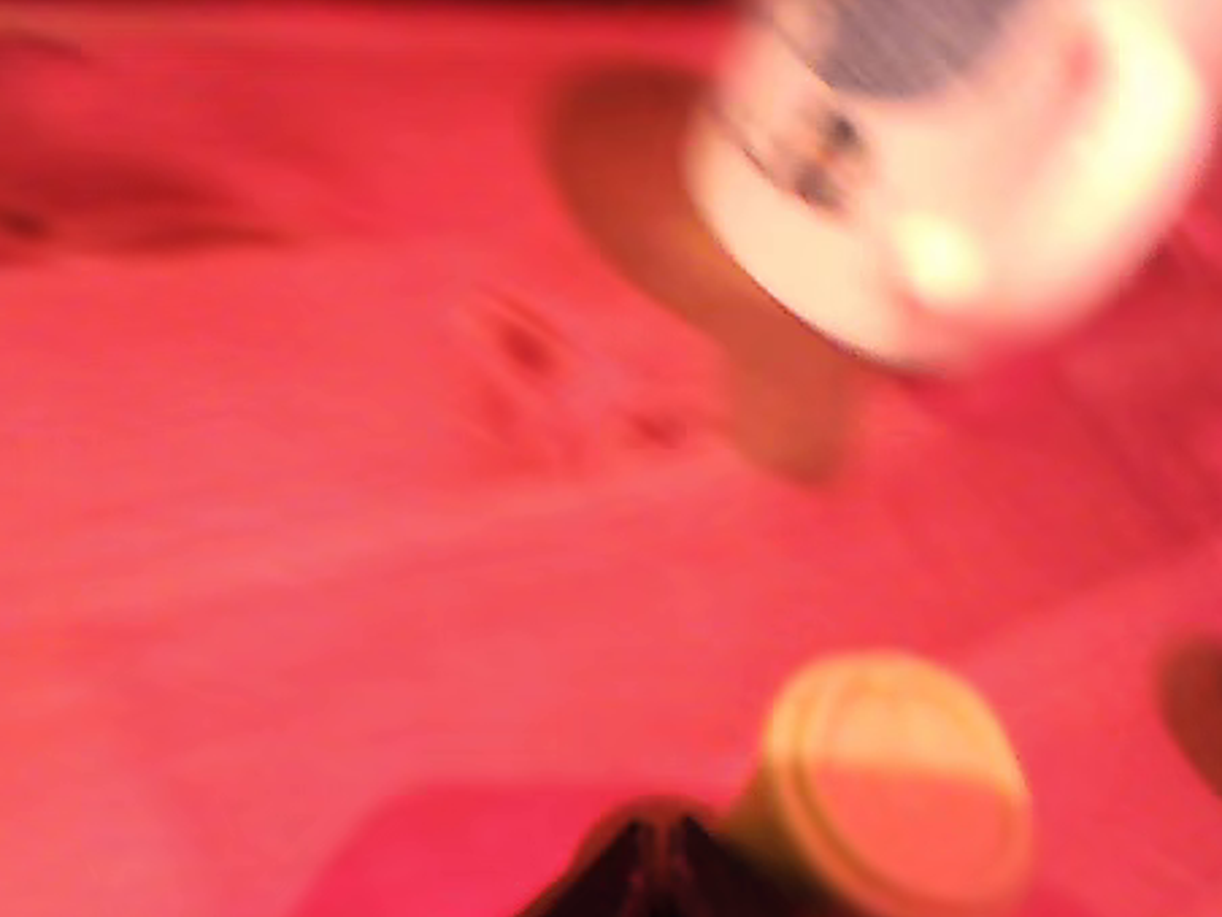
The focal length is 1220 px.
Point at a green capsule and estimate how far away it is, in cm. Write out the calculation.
Position in the image: (893, 796)
Edges: (760, 738), (1033, 847)
Size in pixels = sqrt((1033 - 760)^2 + (847 - 738)^2) = 294 px
Real size ≈ 2.8 cm
Depth = focal length * real size / size in pixels = 1220 * 2.8 / 294 = 11.6 cm
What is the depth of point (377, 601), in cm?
14.8
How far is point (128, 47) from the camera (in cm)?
18.6
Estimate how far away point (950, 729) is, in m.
0.12
